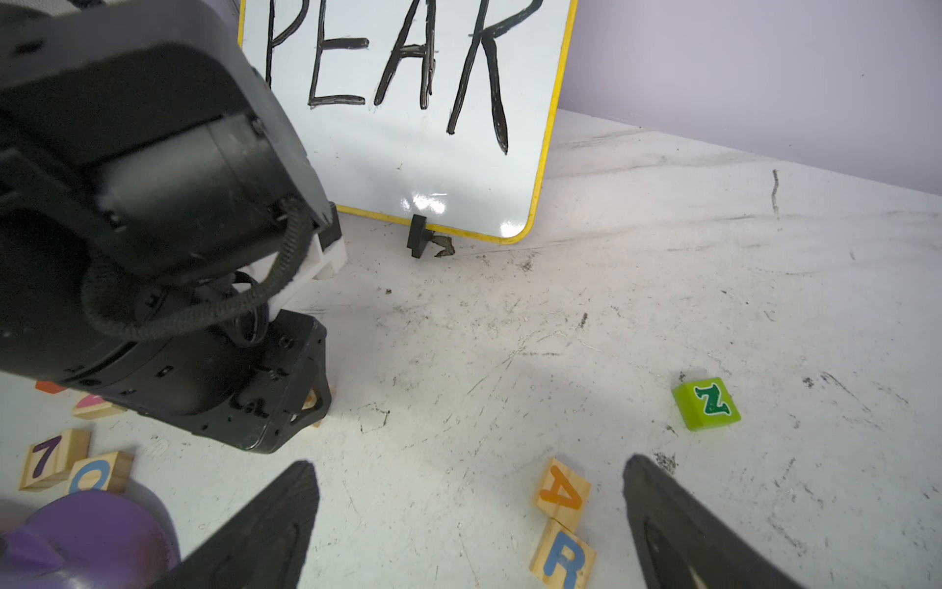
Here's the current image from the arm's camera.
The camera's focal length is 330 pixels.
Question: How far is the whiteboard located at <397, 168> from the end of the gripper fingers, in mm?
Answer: 288 mm

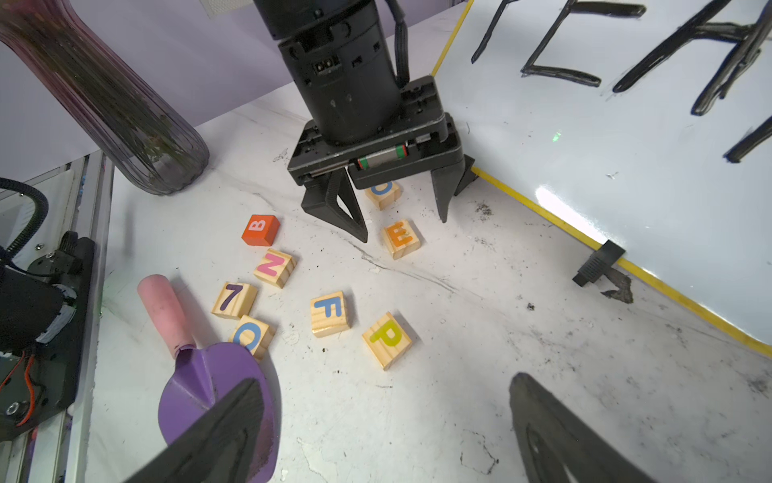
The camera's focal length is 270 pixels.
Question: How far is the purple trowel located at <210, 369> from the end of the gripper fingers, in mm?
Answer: 183 mm

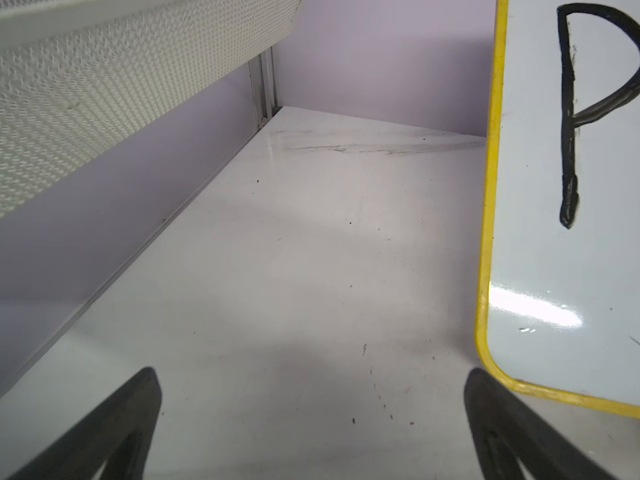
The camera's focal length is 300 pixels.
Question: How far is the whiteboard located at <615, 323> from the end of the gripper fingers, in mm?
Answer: 172 mm

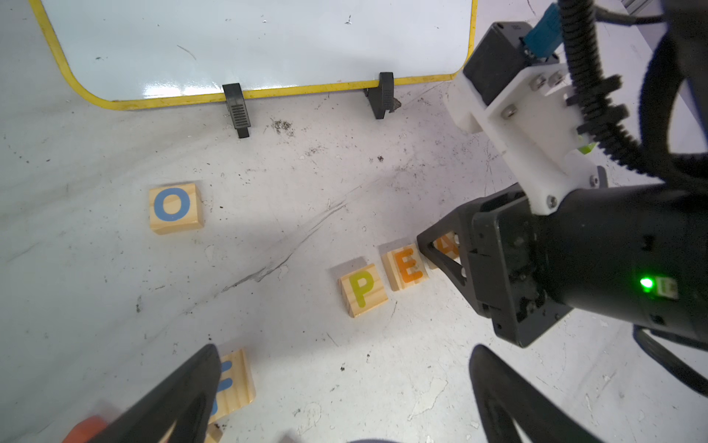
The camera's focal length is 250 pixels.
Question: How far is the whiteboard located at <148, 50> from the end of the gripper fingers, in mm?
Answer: 236 mm

